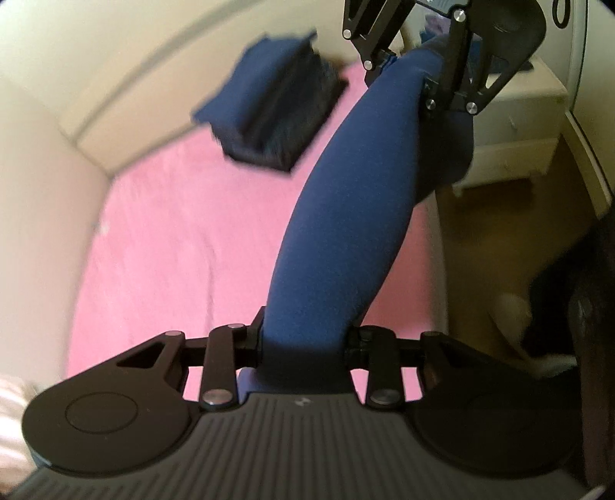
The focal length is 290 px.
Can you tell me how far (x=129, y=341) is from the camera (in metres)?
0.73

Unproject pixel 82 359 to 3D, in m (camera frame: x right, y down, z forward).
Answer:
(-0.920, 0.463, 0.848)

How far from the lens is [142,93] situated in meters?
0.83

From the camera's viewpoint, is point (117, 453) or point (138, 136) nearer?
point (117, 453)

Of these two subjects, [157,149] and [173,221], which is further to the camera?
[157,149]

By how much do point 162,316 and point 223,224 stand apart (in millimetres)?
309

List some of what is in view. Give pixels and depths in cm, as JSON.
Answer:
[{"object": "pink bed", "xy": [162, 239], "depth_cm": 82.1}]

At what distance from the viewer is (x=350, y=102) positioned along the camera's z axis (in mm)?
640

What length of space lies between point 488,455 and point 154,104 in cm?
120.0

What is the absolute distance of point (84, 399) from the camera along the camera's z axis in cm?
4.7

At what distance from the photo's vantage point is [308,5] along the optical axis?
0.55 m

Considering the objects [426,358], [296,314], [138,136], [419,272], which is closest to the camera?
[426,358]

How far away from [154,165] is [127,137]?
0.21 metres

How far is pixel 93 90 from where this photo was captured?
0.79 m

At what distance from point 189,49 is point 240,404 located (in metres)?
0.98

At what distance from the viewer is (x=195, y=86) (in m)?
0.82

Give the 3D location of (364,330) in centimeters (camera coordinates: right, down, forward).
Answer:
(2.3, 3.1, 10.3)

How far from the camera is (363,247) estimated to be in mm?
105
